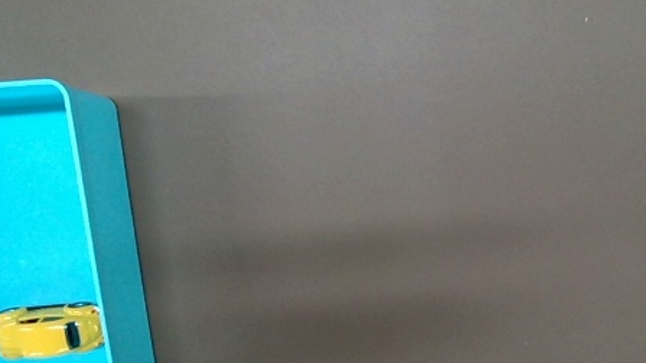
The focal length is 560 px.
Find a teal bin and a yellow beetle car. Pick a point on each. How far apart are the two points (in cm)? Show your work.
Teal bin: at (15, 209), depth ≈ 52.5 cm
Yellow beetle car: at (36, 332), depth ≈ 50.7 cm
Gap across the image ≈ 11.7 cm
Depth gap = 52.5 − 50.7 = 1.8 cm
Distance = √(gap across the image² + depth gap²) = √(11.7² + 1.8²) = 11.8 cm
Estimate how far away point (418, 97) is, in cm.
50.5
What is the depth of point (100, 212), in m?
0.455
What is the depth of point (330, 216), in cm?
52.7
